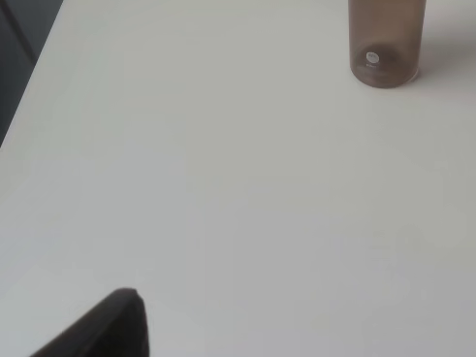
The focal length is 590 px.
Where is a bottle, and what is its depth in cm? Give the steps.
Pixel: (390, 9)
Edge pixels: (348, 7), (425, 7)
Span in pixels = 425 - 348 = 77 px
Physical span: about 5.8 cm
Distance = focal length * physical span / span in pixels = 590 * 5.8 / 77 = 44.4 cm
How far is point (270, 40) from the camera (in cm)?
54.4
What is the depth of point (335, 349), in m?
0.356
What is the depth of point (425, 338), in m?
0.358
